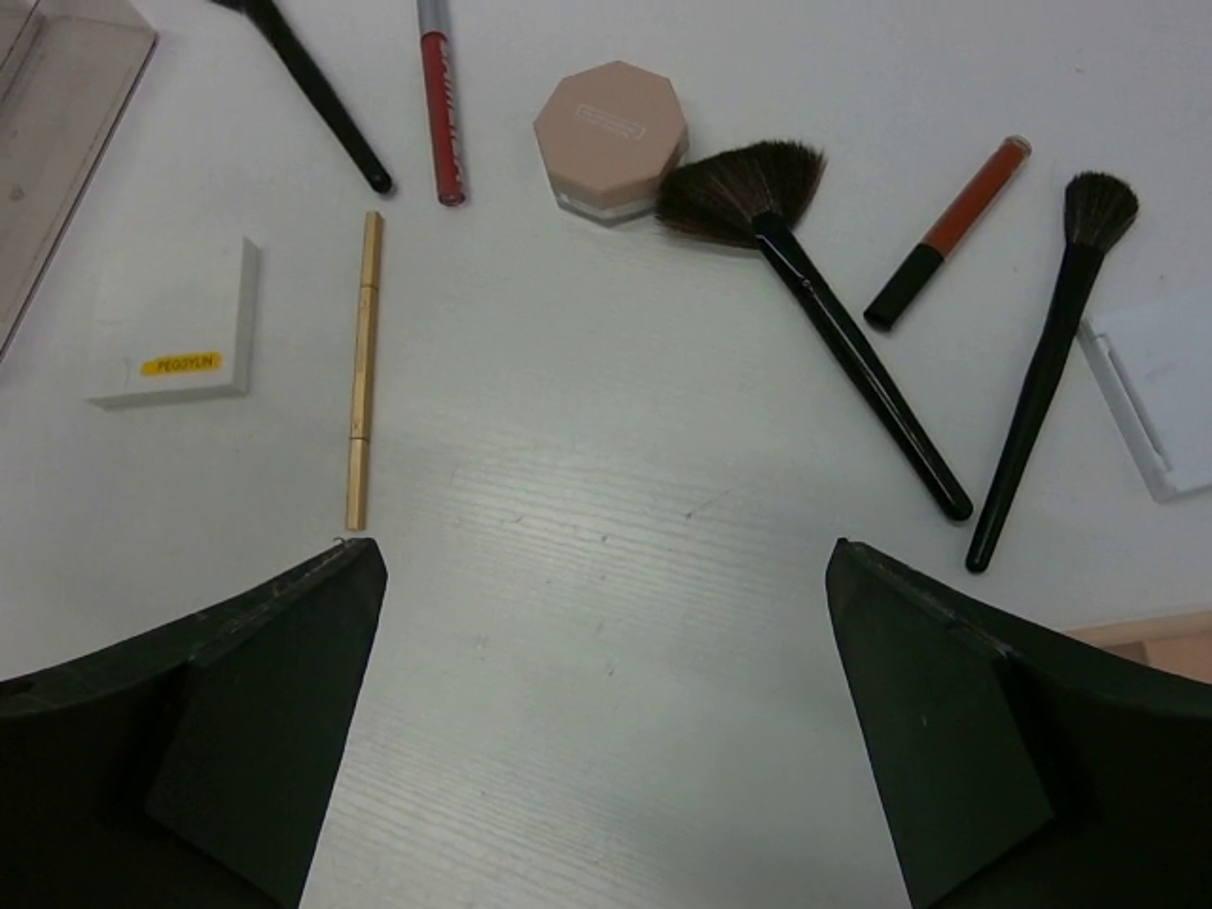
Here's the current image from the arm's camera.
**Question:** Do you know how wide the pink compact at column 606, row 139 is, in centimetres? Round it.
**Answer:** About 6 centimetres

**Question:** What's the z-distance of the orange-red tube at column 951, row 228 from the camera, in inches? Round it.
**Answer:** About 12 inches

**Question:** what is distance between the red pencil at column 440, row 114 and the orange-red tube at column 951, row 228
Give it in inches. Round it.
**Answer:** About 9 inches

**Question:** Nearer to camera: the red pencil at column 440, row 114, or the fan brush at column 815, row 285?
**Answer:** The fan brush

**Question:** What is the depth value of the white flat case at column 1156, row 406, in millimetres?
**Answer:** About 276 millimetres

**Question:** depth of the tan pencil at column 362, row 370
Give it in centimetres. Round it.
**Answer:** About 33 centimetres

